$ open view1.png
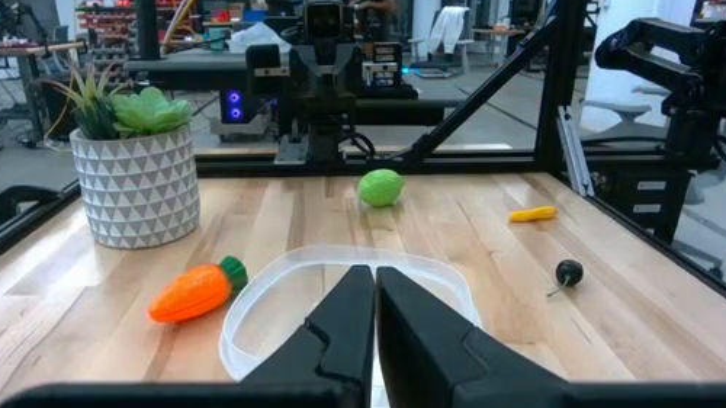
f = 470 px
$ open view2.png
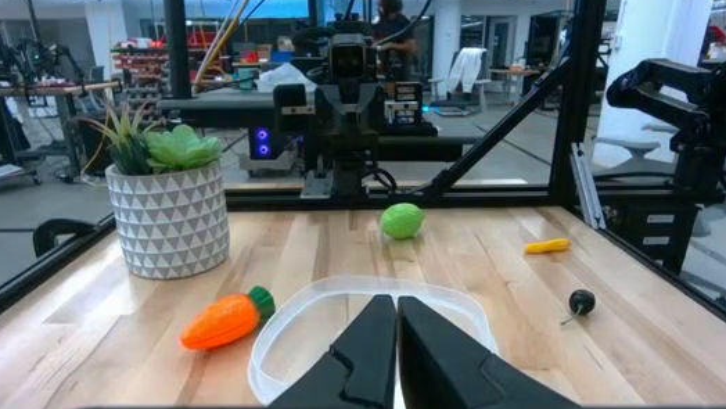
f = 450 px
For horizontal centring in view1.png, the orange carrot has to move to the right.
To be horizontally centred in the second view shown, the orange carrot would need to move right.
